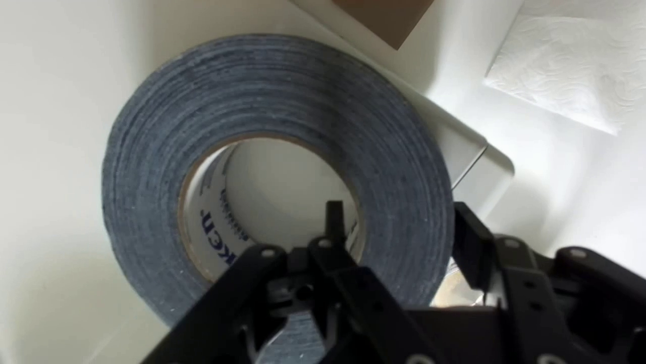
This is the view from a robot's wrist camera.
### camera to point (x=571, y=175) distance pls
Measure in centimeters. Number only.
48

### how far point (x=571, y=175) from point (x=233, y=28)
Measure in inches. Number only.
19

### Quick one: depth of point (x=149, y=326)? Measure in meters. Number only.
0.65

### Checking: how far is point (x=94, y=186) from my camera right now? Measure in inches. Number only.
23

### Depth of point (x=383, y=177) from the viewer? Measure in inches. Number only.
6

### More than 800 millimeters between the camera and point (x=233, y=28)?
no

